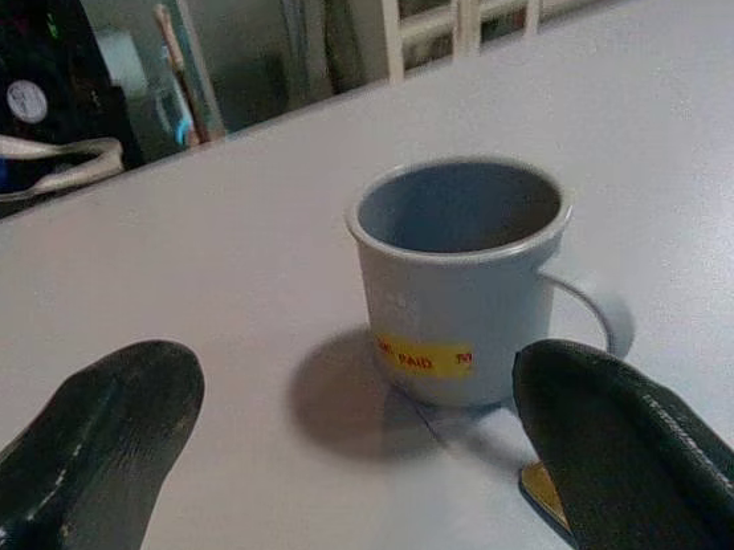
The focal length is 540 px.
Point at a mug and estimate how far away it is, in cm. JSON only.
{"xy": [464, 276], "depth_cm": 17.5}
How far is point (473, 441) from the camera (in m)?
0.202
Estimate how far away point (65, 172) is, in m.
0.579
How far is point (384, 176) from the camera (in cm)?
21.6
